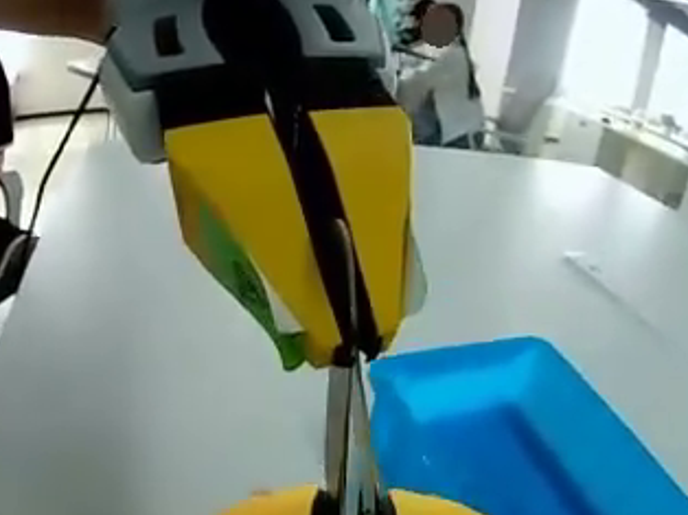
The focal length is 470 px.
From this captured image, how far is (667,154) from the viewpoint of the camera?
7.866ft

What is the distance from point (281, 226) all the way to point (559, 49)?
14.944ft

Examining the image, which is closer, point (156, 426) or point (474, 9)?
point (156, 426)

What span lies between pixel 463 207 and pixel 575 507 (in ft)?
1.529

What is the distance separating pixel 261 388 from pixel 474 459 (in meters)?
0.133

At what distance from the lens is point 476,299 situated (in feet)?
1.326

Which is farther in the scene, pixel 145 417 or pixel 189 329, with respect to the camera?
pixel 189 329

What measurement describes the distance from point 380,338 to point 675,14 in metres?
6.100

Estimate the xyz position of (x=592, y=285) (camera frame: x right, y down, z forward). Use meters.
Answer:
(0.277, 0.029, 0.463)

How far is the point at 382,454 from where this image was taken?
0.733 feet

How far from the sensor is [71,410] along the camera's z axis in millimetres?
224

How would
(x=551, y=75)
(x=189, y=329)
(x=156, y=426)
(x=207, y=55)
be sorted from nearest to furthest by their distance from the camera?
(x=207, y=55)
(x=156, y=426)
(x=189, y=329)
(x=551, y=75)

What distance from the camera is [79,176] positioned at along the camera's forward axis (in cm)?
54.4

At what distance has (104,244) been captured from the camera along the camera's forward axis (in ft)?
1.304

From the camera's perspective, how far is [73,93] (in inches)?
132.52

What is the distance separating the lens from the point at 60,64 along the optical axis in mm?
3204

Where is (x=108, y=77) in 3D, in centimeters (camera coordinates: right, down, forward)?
(-6.0, -4.6, 10.1)

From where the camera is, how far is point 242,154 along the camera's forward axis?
8.3cm

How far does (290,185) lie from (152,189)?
0.508m

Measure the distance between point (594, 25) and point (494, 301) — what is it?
4.751 m

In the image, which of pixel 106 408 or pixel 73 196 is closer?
pixel 106 408

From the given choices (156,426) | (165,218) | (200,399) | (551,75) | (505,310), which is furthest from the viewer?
(551,75)

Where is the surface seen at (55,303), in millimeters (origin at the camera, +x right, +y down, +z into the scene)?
(-224, 33, 309)
